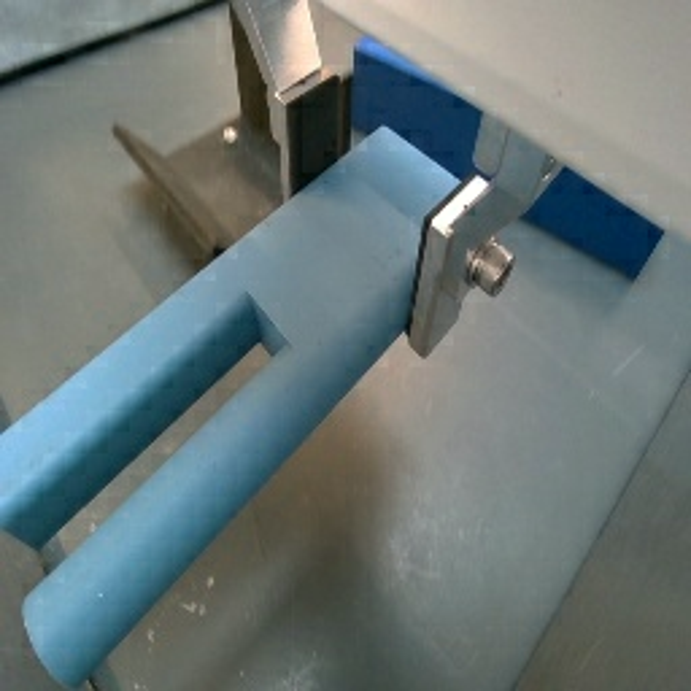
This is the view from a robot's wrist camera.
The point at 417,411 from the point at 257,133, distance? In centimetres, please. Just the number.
21.2

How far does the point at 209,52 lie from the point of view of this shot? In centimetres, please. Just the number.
40.8

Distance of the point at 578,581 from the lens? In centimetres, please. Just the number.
17.9

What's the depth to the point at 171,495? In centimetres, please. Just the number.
9.7

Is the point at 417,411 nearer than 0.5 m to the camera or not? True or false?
True

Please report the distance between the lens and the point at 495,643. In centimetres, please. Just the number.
17.4

